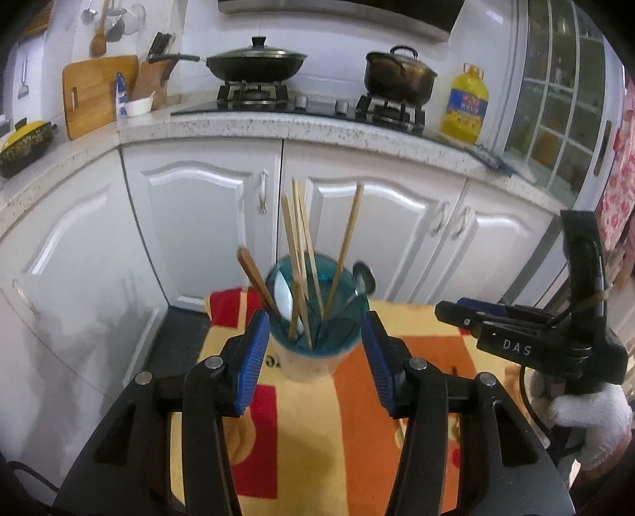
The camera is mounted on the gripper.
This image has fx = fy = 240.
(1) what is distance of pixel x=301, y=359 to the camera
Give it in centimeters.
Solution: The depth is 23.6cm.
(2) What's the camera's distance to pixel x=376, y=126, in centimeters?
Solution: Close to 48.3cm.
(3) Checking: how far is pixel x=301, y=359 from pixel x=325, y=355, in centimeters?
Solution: I'd say 2.7cm.
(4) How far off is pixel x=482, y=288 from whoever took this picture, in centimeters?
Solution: Around 74.5cm.
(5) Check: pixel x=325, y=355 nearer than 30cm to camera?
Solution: yes
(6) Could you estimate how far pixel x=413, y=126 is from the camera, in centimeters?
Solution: 63.0cm from the camera.
